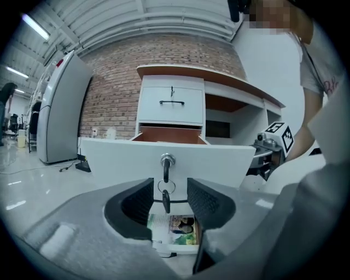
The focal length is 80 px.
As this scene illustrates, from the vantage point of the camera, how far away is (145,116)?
0.37 meters

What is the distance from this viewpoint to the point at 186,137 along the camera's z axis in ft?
1.25

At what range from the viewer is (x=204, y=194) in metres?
0.08

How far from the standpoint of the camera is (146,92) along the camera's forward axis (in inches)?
14.76

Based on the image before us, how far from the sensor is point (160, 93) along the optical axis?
0.38m

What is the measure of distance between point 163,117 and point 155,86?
0.17 m

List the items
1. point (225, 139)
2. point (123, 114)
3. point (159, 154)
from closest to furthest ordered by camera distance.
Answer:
point (159, 154)
point (225, 139)
point (123, 114)

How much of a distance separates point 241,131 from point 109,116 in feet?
5.03

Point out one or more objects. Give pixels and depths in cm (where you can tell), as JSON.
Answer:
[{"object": "hanging key", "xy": [166, 199]}, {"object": "brick wall", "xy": [115, 82], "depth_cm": 92.7}]

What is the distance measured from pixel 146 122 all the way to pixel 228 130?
0.91m

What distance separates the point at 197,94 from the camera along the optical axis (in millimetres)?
379

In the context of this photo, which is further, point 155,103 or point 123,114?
point 123,114

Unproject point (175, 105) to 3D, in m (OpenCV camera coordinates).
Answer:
(0.014, -0.154, 0.376)

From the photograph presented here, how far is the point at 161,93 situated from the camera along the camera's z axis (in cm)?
37.6

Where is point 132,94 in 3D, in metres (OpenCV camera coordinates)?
(-0.495, -0.554, 0.925)

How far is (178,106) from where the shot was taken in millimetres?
376

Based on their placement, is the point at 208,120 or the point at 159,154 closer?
the point at 159,154

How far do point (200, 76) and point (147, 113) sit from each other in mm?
336
